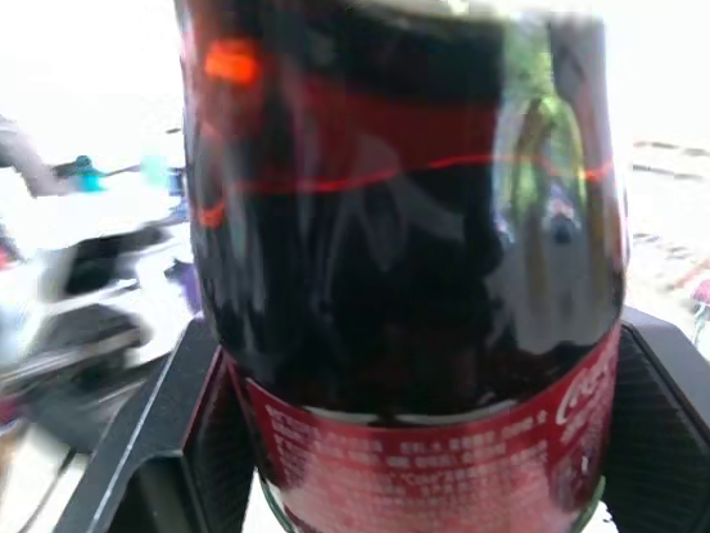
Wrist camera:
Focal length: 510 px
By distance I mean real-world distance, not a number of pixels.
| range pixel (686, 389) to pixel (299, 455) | 4.7 centimetres |
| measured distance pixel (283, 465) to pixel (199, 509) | 1.1 centimetres |
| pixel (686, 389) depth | 6.1 centimetres |
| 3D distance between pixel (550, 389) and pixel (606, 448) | 2.0 centimetres |
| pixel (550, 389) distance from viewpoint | 5.5 centimetres |
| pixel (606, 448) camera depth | 6.7 centimetres |
